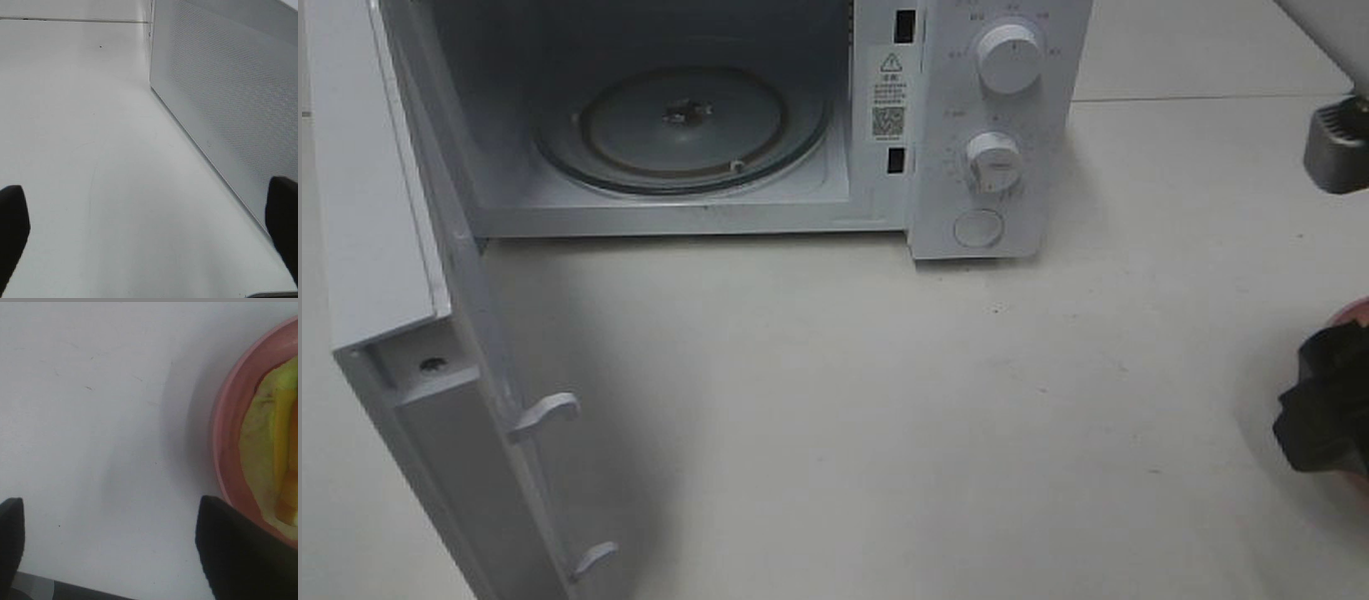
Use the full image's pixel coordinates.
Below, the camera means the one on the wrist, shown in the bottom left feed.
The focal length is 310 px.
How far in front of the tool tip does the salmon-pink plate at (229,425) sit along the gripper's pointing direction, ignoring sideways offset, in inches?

6 inches.

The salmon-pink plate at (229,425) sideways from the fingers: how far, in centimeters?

Roughly 10 centimeters to the right for the salmon-pink plate at (229,425).

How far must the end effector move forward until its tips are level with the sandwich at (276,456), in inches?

Approx. 4 inches.

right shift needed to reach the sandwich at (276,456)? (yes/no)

Yes

